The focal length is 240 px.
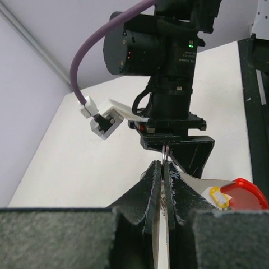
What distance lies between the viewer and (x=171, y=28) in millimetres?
280

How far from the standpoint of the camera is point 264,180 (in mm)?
415

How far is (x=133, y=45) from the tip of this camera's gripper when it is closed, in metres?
0.175

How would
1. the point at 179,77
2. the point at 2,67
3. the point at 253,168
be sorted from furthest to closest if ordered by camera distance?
the point at 2,67 > the point at 253,168 > the point at 179,77

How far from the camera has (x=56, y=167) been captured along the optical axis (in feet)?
2.509

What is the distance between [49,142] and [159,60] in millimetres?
670

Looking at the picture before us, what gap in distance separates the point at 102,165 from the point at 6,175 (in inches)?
12.77

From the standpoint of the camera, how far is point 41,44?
91.5 cm

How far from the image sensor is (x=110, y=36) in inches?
11.46

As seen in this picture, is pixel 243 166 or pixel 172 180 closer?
pixel 172 180

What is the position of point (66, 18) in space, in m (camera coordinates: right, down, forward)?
(-0.216, -0.374, 0.819)

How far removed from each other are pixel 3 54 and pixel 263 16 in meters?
0.759

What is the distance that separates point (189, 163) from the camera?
34.5 centimetres

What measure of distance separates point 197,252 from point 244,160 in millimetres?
473

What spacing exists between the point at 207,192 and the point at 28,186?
1.840 ft

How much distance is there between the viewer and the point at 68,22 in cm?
82.7

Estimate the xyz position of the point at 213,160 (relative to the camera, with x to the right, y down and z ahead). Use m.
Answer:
(0.166, 0.055, 0.491)

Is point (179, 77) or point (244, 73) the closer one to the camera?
point (179, 77)

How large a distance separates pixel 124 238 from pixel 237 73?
655 millimetres

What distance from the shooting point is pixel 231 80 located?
606 mm

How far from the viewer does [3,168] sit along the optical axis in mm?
776

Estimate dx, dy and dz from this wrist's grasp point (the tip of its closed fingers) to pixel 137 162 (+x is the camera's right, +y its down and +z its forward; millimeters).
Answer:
(-11, 48, 454)

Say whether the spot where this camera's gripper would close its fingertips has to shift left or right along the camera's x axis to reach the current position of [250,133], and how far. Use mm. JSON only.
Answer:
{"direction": "right", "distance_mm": 227}

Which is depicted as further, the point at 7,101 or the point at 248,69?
the point at 7,101

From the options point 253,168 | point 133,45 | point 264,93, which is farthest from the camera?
point 264,93

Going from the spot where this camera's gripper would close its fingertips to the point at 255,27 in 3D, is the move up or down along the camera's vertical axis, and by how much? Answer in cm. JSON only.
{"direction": "up", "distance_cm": 21.5}

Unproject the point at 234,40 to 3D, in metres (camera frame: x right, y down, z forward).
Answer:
(0.321, -0.302, 0.740)
